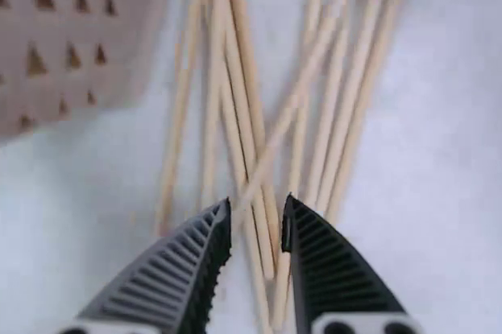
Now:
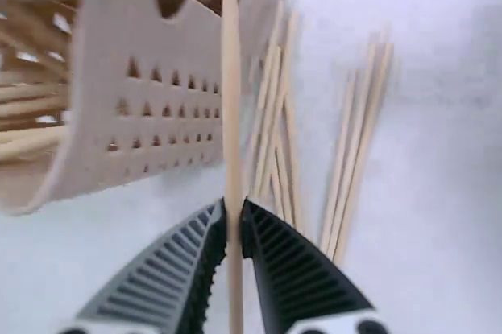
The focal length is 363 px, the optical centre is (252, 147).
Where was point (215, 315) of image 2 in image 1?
hidden
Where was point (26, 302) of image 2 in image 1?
out of view
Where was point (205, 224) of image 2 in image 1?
on the gripper
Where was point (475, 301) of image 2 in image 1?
[498, 267]
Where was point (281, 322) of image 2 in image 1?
on the gripper
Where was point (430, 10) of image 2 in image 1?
out of view
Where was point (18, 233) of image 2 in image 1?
out of view
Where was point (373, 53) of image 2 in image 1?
out of view
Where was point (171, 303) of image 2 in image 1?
on the gripper
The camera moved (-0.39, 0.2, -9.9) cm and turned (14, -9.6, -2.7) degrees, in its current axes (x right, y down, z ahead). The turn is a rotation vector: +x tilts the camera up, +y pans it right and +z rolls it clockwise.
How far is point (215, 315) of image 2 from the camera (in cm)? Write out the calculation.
Match in image 1: hidden, so can't triangulate
Depth by eye ≈ 27.7 cm
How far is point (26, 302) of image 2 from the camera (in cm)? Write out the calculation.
Match in image 1: out of view, so can't triangulate
Depth by eye ≈ 32.4 cm
